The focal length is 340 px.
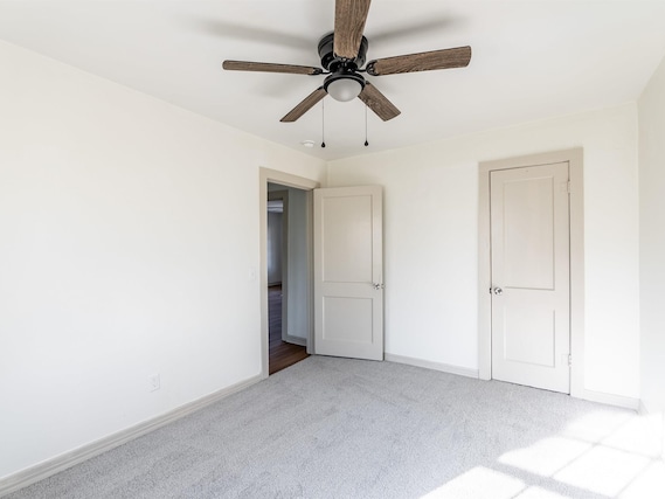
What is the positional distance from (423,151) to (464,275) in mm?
1385

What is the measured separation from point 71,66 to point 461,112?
2.80 meters

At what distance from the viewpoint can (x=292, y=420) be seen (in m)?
2.58

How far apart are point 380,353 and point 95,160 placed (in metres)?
3.25

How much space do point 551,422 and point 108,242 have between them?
3414 mm

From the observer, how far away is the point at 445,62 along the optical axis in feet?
5.28

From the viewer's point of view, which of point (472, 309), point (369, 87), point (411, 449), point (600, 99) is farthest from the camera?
point (472, 309)

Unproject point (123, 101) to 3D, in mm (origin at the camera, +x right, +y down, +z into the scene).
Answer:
(-1455, -1031, 2304)

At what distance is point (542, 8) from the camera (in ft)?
5.34

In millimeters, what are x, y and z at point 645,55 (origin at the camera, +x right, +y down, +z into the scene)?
(1838, -1140, 2044)

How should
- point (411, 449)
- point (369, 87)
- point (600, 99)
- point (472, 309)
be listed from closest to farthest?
point (369, 87) → point (411, 449) → point (600, 99) → point (472, 309)

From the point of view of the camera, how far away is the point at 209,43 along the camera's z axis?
1831 mm

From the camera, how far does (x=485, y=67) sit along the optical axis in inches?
83.6

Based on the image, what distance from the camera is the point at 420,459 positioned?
2.10 metres

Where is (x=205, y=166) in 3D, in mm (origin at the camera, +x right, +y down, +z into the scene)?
(-1094, -711, 2862)

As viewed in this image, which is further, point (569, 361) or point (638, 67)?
point (569, 361)

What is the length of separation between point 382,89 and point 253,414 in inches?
104

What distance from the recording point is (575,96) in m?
2.60

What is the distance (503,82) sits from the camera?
7.66ft

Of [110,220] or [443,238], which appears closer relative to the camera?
[110,220]

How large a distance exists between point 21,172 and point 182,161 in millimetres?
1036

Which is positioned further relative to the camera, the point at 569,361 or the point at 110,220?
the point at 569,361

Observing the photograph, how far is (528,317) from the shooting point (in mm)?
3176
